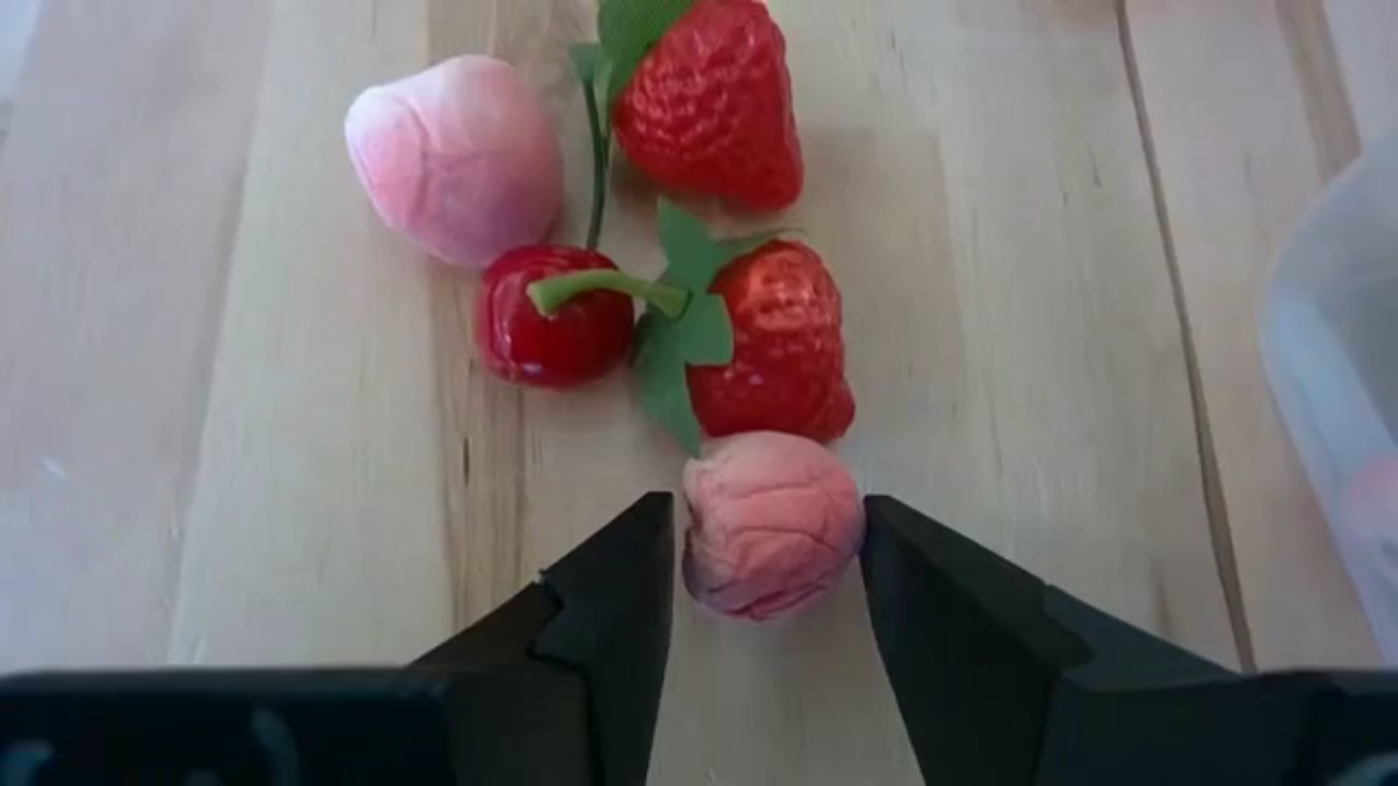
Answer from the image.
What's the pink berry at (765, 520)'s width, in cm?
roughly 2.5cm
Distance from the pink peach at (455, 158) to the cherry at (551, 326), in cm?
roughly 2.9cm
